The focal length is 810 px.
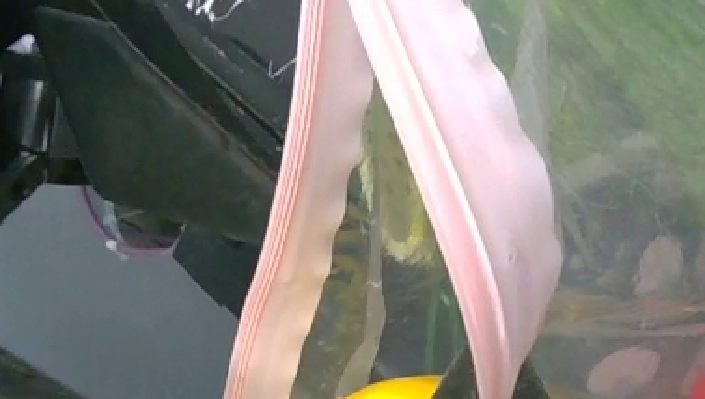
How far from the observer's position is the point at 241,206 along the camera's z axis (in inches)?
8.80

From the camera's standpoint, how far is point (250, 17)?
59.4 cm

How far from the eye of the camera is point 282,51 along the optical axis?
573 mm

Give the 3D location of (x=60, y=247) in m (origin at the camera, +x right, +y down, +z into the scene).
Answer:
(-0.238, 0.041, 0.725)

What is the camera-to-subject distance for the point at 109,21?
204 mm

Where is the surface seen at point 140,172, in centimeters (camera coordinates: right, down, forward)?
(-5.5, -0.7, 23.3)

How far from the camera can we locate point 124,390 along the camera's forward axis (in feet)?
2.174

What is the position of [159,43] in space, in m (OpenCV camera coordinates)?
(-0.045, -0.038, 0.211)

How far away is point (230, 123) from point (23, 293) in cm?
60.6

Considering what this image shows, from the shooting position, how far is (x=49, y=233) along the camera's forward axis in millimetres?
737

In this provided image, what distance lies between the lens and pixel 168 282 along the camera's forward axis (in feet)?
2.081

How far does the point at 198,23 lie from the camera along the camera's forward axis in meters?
0.632

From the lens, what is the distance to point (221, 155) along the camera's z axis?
0.215 meters
